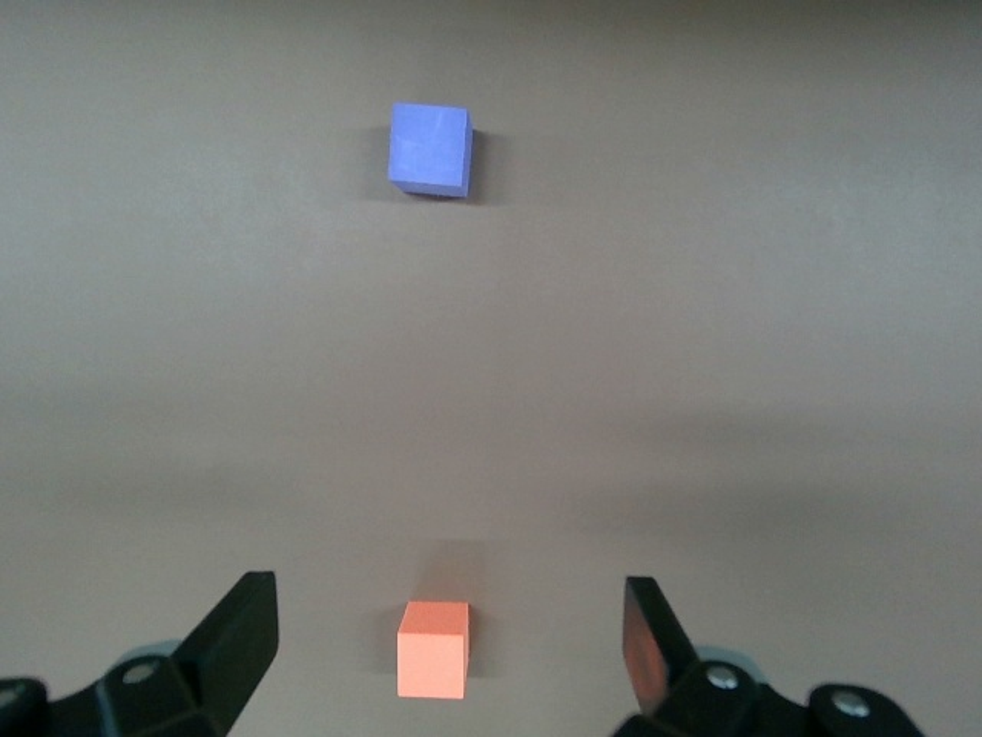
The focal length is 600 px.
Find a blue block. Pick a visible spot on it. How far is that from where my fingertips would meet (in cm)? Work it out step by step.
Where the fingertips would meet: pixel (455, 587), depth: about 16.4 cm
Blue block: pixel (431, 137), depth: about 46.6 cm
Ahead = object depth - fingertip depth = 46.6 - 16.4 = 30.2 cm
Right of the fingertips: about -3.9 cm
Down from the fingertips: about -24.3 cm
Total distance = sqrt(ahead^2 + right^2 + down^2) = sqrt(30.2^2 + (-3.9)^2 + (-24.3)^2) = 39.0 cm
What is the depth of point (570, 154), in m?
0.520
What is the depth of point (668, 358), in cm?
54.6
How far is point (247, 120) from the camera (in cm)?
52.1
